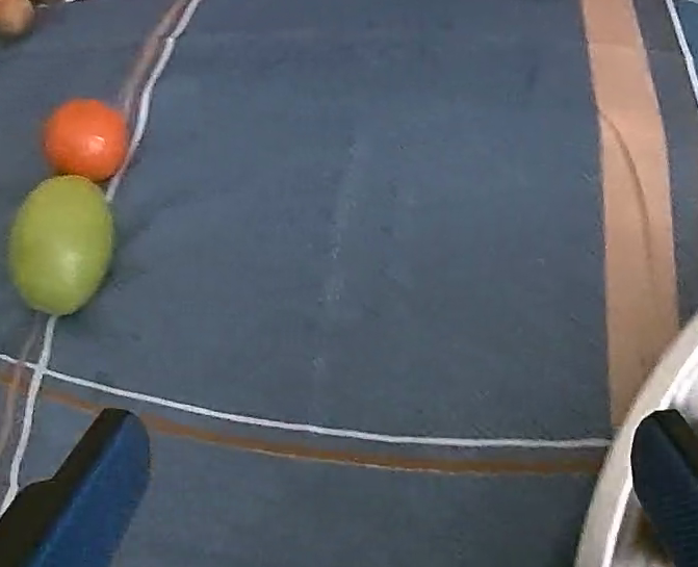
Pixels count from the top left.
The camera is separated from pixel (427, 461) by 18.2 centimeters.
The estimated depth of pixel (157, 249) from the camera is 23.2 centimeters.
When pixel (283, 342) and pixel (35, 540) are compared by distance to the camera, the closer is pixel (35, 540).
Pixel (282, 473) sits 18.6 centimeters from the camera.
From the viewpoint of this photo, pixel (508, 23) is 26.5 centimeters away.
